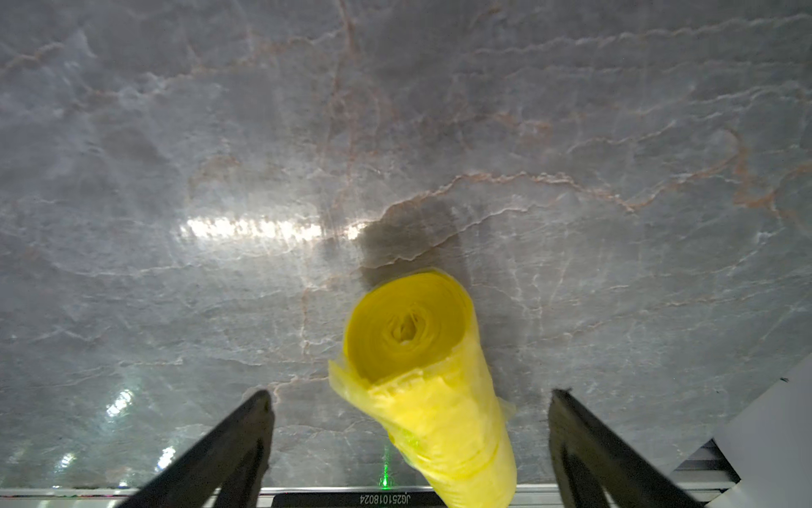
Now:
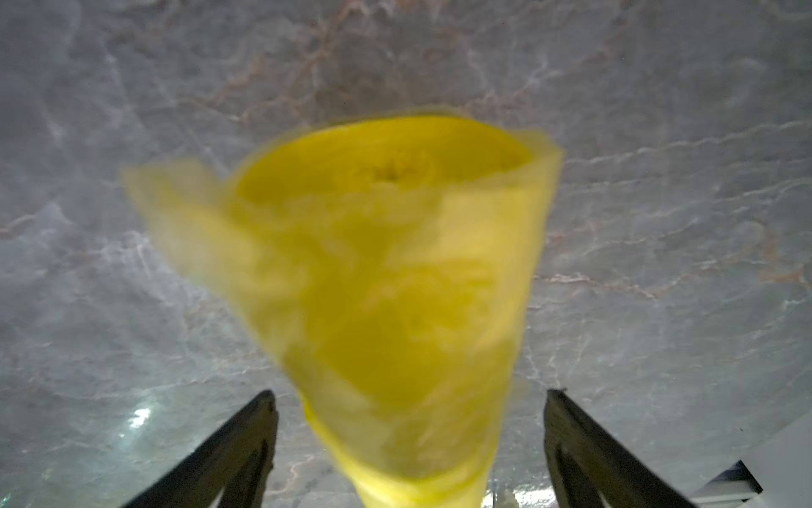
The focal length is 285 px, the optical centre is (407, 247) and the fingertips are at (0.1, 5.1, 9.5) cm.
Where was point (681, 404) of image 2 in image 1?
[659, 351]
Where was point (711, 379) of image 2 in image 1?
[688, 323]
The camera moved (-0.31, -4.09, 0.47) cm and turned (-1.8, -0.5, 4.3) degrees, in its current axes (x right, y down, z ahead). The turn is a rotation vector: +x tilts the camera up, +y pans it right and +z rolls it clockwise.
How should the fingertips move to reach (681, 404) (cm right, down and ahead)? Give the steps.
Same point in image 1: (659, 351)
Lens distortion: small
Without the rotation = (659, 351) rotated by (1.8, 0.5, -4.3) degrees = (668, 323)
Parallax in y = 323 - 404 = -81 px
Pixels from centre = 323 - 247 = 76 px
Depth = (focal length × move down - pixels from centre × move ahead) / parallax = (285 × (-4.09) - 76 × 0.47) / (-81) = (-1165.65 - 35.72) / (-81) = -1201.37 / (-81) = 14.8 cm
Right of the camera ≈ 14.3 cm
Down from the camera ≈ 7.6 cm
From the fingertips = (right, down, depth) - fingertips = (14.3, 7.6, 14.8) - (0.1, 5.1, 9.5) = (14.2, 2.5, 5.3) cm
Between the fingers? no
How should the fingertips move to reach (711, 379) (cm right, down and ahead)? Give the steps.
Same point in image 1: (688, 323)
Lens distortion: small
Without the rotation = (688, 323) rotated by (1.8, 0.5, -4.3) degrees = (696, 293)
Parallax in y = 293 - 379 = -86 px
Pixels from centre = 293 - 247 = 46 px
Depth = (focal length × move down - pixels from centre × move ahead) / parallax = (285 × (-4.09) - 46 × 0.47) / (-86) = (-1165.65 - 21.62) / (-86) = -1187.27 / (-86) = 13.8 cm
Right of the camera ≈ 14.8 cm
Down from the camera ≈ 6.0 cm
From the fingertips = (right, down, depth) - fingertips = (14.8, 6.0, 13.8) - (0.1, 5.1, 9.5) = (14.7, 0.9, 4.3) cm
Between the fingers? no
